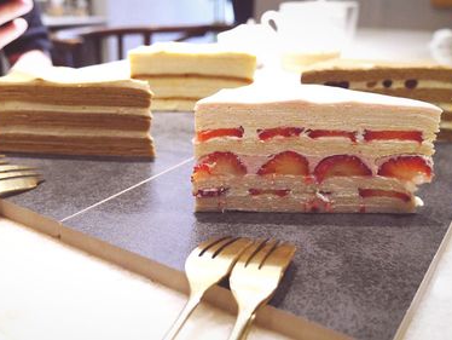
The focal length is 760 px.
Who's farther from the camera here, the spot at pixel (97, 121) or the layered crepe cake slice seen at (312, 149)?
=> spot at pixel (97, 121)
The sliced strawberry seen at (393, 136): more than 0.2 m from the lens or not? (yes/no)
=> yes
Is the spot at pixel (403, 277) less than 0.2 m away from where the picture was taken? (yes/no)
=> no
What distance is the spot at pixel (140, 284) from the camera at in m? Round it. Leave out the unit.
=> 0.29
